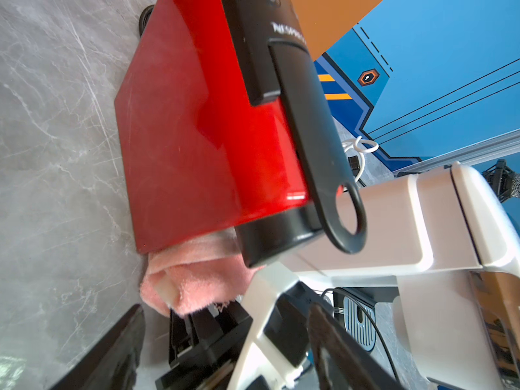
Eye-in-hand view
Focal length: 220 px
would sliding the gripper to the right take it further from the fluffy pink cloth seen at (199,274)?
A. No
B. Yes
-> B.
Looking through the camera, how would the red coffee machine seen at (233,156) have to move, left/right, up/down and forward/back, to end up at the fluffy pink cloth seen at (199,274)?
A. left 2.5 centimeters, down 7.6 centimeters and forward 5.7 centimeters
B. right 2.5 centimeters, up 7.6 centimeters and forward 5.7 centimeters
C. left 2.5 centimeters, up 7.6 centimeters and forward 5.7 centimeters
D. right 2.5 centimeters, down 7.6 centimeters and forward 5.7 centimeters
-> A.
